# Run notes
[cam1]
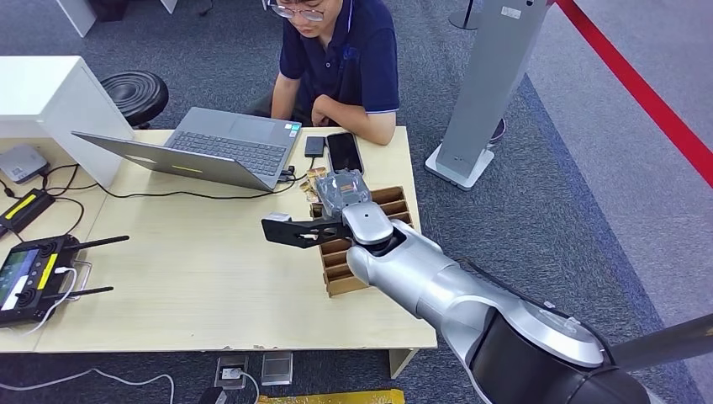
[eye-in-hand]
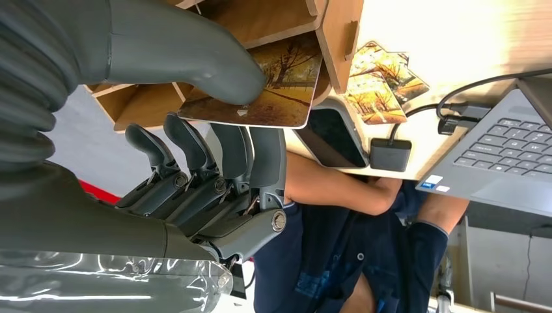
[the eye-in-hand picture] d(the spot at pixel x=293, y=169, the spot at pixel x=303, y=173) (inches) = 0.6
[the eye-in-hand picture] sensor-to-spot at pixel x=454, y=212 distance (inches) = 22.1
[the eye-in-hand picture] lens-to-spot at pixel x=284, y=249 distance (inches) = 19.3
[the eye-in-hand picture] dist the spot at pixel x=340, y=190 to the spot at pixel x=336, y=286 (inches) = 6.3
